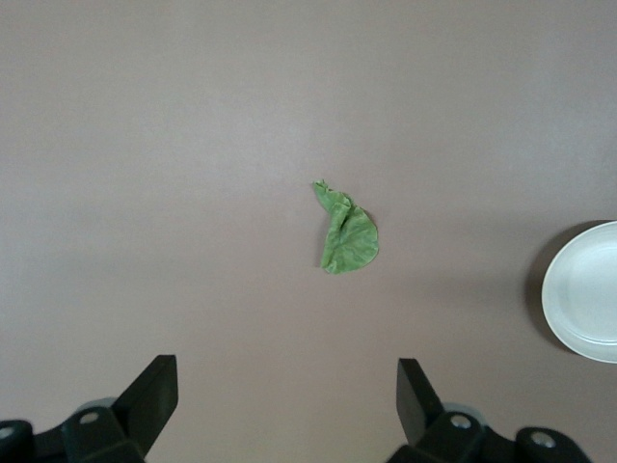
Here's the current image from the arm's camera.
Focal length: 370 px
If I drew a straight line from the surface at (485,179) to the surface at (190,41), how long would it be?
around 48.6 cm
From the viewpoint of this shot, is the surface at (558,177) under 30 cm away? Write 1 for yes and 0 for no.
0
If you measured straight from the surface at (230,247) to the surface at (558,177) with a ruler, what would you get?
around 49.2 cm
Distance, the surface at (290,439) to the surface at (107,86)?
around 66.5 cm
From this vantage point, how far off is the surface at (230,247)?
around 60.8 cm
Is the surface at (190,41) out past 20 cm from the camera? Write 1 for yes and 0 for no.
1
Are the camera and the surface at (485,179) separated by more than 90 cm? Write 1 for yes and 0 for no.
0
